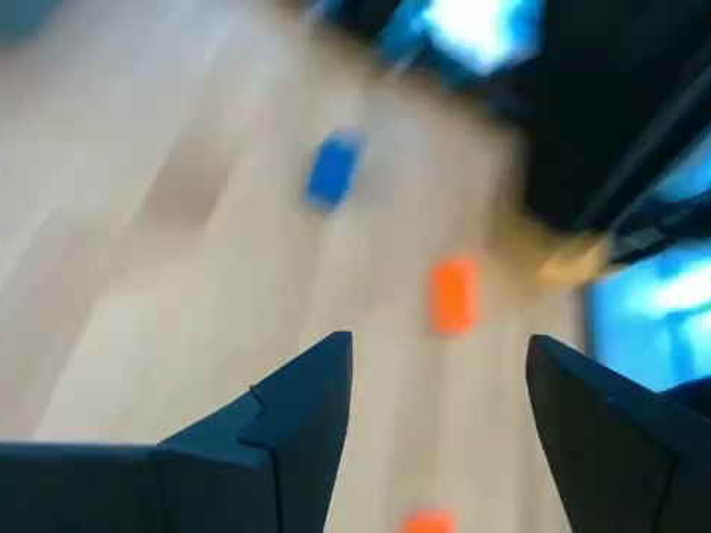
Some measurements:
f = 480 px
[INFO] measured depth of the point at (x=354, y=382): 15.5in
[INFO] measured depth of the point at (x=385, y=447): 15.2in
[INFO] measured depth of the point at (x=52, y=210): 13.2in
[INFO] measured depth of the point at (x=596, y=261): 19.9in
